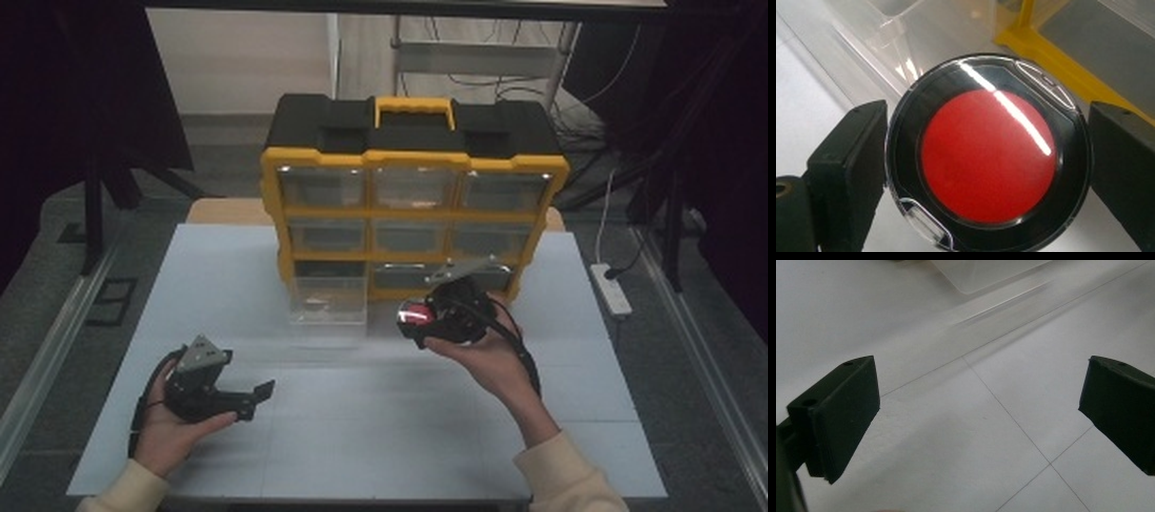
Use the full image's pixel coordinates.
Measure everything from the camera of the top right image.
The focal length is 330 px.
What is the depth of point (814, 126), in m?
0.24
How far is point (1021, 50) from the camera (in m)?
0.24
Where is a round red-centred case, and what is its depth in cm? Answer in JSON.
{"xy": [988, 156], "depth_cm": 8.2}
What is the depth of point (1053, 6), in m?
0.21
